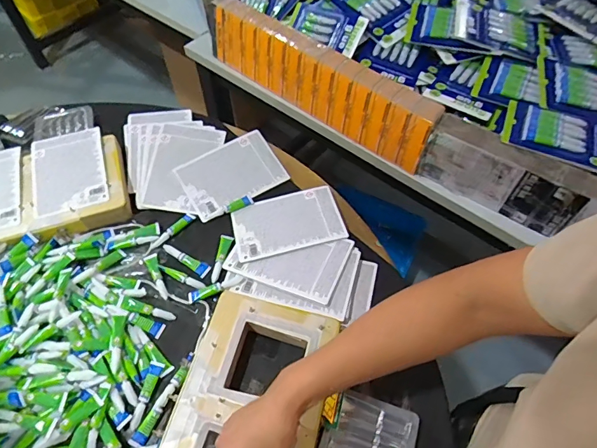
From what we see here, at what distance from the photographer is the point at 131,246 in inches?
25.89

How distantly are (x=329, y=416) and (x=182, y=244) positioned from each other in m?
0.336

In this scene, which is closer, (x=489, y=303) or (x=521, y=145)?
(x=489, y=303)

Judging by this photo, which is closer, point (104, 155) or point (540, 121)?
point (540, 121)

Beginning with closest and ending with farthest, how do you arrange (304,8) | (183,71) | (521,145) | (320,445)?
(320,445), (521,145), (304,8), (183,71)

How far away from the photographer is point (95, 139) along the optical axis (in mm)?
735

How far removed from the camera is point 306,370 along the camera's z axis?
43.6 cm

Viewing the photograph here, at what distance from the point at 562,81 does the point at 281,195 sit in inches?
19.23

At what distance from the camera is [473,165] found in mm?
663

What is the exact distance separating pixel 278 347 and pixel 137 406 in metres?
0.191

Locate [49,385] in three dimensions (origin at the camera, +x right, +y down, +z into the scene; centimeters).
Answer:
(-30.4, 19.8, 51.1)

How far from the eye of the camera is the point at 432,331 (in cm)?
41.2

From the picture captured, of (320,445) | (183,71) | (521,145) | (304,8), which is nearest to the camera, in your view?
(320,445)

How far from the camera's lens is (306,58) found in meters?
0.762

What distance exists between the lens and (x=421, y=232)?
1.551 meters

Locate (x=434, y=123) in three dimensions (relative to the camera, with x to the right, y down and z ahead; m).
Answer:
(0.209, -0.154, 0.663)

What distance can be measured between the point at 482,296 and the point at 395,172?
412mm

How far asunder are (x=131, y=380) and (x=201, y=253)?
202 mm

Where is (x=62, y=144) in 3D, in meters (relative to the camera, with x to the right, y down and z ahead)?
(-0.407, -0.136, 0.722)

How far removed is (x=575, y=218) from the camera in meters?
0.614

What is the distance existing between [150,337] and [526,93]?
69.2 cm

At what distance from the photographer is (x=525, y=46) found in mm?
759

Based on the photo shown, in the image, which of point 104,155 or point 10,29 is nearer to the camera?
point 104,155
